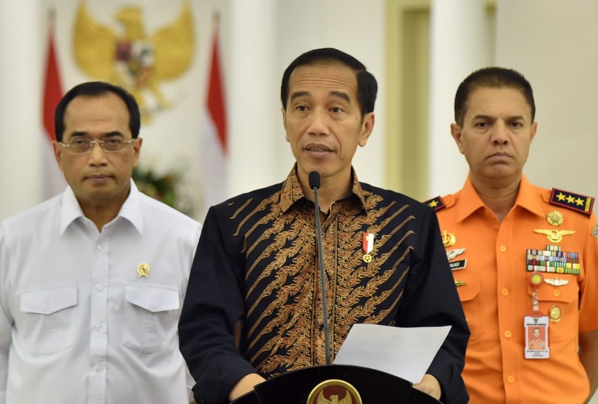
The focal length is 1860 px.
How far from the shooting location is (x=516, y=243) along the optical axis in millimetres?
5500

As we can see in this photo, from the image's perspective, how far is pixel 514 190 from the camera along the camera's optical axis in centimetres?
559

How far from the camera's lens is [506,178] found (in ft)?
17.8

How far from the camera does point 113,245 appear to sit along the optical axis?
6.03 metres

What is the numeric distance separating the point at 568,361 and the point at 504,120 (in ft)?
2.35

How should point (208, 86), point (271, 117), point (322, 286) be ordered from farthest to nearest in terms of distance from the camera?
point (208, 86) → point (271, 117) → point (322, 286)

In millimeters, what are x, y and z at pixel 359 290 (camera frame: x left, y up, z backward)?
(-132, -194, -4082)

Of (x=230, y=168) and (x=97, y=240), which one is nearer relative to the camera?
(x=97, y=240)

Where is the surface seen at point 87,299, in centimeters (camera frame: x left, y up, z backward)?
(67, -31, -585)

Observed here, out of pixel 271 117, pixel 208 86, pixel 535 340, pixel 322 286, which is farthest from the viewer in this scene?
pixel 208 86

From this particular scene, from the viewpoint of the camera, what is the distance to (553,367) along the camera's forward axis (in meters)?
5.28

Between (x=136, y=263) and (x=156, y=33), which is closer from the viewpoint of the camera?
(x=136, y=263)

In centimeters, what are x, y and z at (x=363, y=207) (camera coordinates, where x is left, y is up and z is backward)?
(-15, -1, -427)

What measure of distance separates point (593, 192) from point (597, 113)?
33 centimetres

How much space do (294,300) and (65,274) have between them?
6.49 ft

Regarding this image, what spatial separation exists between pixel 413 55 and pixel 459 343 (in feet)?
58.4

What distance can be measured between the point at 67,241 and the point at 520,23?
272cm

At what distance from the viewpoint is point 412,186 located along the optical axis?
859 inches

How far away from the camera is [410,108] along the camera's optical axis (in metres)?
21.6

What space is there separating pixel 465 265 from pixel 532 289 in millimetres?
236

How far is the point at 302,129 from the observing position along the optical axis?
4.09 meters

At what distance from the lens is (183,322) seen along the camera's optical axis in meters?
4.03

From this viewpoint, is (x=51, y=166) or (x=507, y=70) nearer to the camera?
(x=507, y=70)
